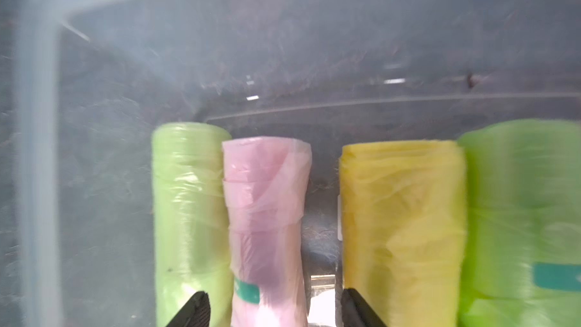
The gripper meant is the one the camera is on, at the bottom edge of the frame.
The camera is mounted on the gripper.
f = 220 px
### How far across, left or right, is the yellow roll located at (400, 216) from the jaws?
5.8 centimeters to the right

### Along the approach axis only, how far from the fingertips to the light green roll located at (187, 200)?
Approximately 4.4 centimeters

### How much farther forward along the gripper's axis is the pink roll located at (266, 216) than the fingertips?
Approximately 3.0 centimeters

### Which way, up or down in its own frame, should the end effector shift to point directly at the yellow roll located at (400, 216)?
Up

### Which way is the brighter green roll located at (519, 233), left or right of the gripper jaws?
Right

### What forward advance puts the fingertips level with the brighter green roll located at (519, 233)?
Approximately 1.5 centimeters

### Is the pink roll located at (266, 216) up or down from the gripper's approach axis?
Up

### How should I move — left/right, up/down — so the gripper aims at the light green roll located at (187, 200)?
5.0 centimeters to the left / 2.6 centimeters up

